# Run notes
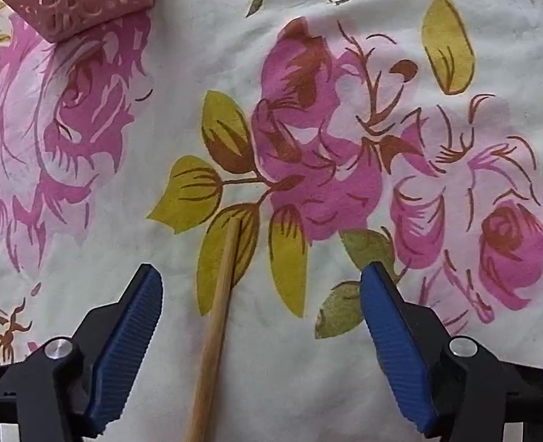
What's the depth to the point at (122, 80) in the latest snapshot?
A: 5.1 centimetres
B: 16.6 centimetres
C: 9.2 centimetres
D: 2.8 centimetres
B
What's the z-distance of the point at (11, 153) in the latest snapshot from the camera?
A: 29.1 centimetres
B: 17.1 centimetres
B
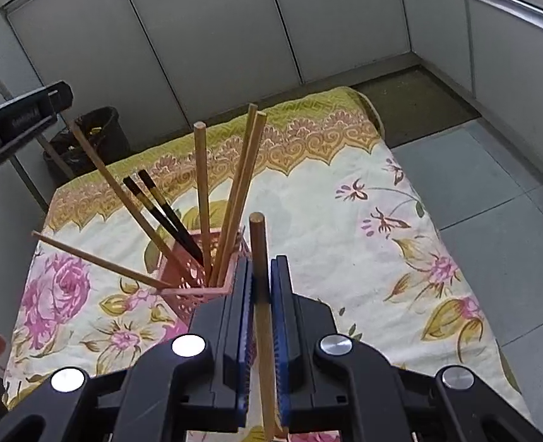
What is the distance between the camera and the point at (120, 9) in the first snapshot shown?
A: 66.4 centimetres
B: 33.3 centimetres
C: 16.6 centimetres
C
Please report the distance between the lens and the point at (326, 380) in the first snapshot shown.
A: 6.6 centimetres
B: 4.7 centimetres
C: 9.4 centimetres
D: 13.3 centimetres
D
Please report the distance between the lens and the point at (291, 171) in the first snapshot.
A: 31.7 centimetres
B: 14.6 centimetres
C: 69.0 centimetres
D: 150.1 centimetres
B
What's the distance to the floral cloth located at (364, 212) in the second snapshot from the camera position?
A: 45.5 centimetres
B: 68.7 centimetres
A
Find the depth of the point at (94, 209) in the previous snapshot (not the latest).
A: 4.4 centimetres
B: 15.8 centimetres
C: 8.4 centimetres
B
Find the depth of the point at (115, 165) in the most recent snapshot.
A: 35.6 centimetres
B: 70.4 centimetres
B
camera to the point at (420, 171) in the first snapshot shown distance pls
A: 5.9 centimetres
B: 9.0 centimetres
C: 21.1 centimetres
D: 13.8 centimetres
D
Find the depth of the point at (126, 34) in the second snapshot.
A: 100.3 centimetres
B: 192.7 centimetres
A
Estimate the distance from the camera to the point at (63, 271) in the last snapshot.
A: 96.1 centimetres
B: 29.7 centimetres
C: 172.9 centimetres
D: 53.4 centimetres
D
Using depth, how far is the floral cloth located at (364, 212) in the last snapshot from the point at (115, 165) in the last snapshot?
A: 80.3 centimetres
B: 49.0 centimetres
B
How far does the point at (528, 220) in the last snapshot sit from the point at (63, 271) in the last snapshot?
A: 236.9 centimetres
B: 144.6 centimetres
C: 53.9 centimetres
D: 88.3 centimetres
D
